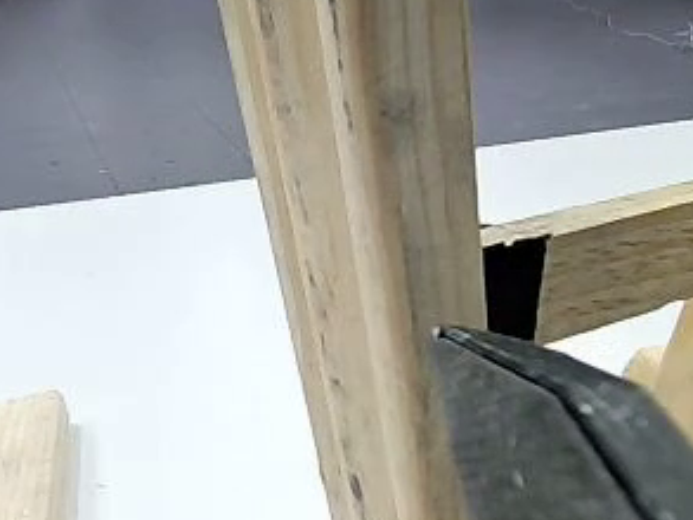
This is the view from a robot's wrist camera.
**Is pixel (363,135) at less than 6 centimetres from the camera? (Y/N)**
N

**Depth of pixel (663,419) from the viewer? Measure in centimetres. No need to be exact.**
7 centimetres

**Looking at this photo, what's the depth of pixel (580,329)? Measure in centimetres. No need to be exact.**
16 centimetres

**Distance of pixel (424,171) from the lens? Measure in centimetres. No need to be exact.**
11 centimetres

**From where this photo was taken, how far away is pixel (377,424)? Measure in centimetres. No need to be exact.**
13 centimetres

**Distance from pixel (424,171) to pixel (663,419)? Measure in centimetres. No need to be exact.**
5 centimetres

